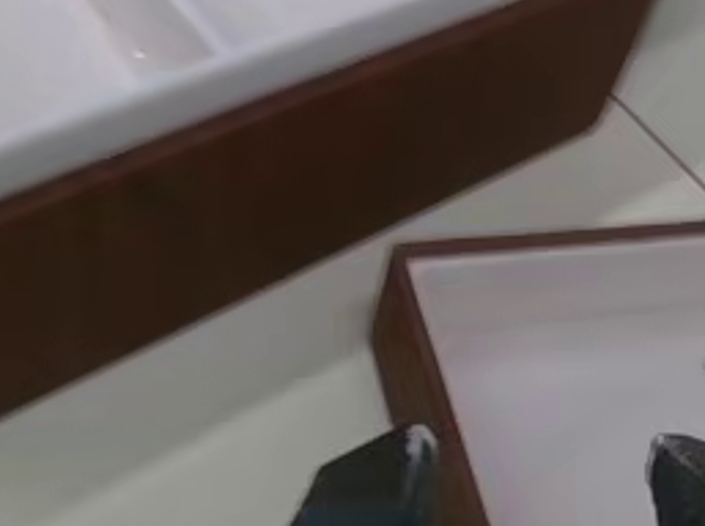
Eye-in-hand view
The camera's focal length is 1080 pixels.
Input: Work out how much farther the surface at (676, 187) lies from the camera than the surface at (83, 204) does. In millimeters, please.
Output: 92 millimeters.
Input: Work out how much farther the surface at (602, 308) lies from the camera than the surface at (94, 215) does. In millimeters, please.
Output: 45 millimeters.
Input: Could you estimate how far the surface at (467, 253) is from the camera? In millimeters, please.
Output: 196 millimeters.
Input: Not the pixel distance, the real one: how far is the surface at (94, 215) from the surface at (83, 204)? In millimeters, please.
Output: 4 millimeters.
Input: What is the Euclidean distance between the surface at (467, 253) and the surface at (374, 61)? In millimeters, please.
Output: 38 millimeters.
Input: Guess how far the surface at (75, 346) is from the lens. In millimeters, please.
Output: 185 millimeters.
